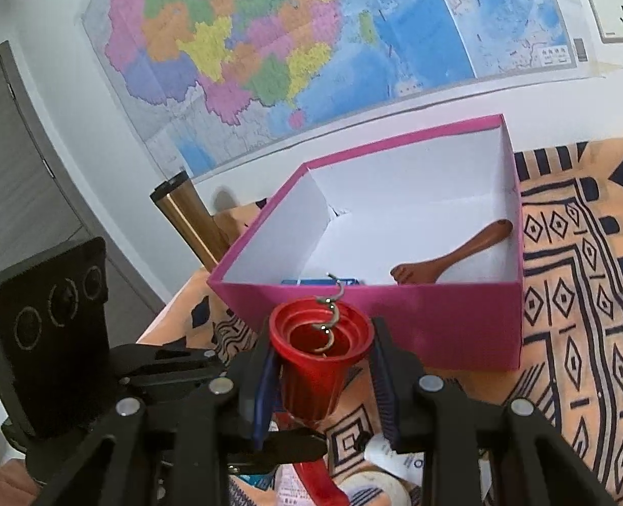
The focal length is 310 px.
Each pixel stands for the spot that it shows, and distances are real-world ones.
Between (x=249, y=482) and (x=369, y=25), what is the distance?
19.45 inches

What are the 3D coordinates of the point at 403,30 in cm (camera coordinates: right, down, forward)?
(10.6, -26.4, 29.1)

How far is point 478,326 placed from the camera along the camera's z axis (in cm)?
17.1

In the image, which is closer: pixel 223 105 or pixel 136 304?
pixel 223 105

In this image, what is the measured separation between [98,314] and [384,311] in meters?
0.177

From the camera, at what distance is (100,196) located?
3.885 ft

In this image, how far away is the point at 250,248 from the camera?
1.207 feet

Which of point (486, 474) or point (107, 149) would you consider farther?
point (107, 149)

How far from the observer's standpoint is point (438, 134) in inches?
12.73

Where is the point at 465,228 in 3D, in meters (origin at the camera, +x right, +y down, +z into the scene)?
(0.176, -0.027, 0.328)

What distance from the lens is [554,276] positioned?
0.222m

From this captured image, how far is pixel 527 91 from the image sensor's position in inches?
10.29

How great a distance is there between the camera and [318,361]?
0.298ft

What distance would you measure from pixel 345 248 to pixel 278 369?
0.332m

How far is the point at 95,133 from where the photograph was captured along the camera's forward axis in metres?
0.831

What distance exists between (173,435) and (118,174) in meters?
1.134

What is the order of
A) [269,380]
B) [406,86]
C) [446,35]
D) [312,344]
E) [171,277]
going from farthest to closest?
[171,277], [406,86], [446,35], [312,344], [269,380]
